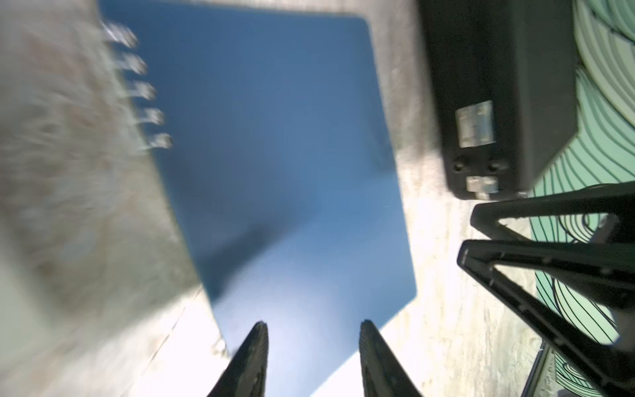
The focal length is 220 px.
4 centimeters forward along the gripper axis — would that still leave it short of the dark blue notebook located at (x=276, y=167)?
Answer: Yep.
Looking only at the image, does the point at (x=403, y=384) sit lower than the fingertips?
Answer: Yep.
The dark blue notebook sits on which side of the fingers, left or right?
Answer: Left.
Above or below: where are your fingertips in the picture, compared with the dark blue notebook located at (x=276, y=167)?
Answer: Below.
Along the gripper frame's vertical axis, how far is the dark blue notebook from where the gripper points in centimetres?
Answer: Up: 4.5 centimeters.
